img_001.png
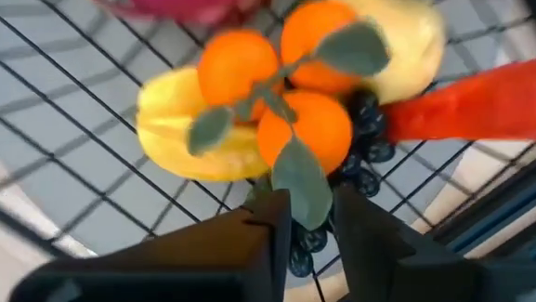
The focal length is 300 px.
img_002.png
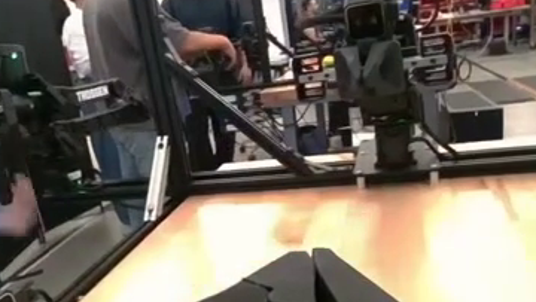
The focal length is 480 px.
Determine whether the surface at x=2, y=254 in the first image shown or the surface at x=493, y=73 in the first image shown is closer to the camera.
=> the surface at x=493, y=73 in the first image shown
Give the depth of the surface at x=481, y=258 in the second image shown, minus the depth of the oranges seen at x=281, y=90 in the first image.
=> 34.1 cm
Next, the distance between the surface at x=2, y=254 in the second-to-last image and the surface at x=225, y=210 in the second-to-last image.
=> 18.9 cm
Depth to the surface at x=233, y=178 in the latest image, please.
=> 86.7 cm
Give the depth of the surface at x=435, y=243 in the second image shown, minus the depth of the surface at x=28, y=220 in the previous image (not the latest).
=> 29.5 cm
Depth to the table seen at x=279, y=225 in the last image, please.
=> 66.2 cm
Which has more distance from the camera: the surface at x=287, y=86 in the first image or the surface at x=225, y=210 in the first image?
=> the surface at x=225, y=210 in the first image
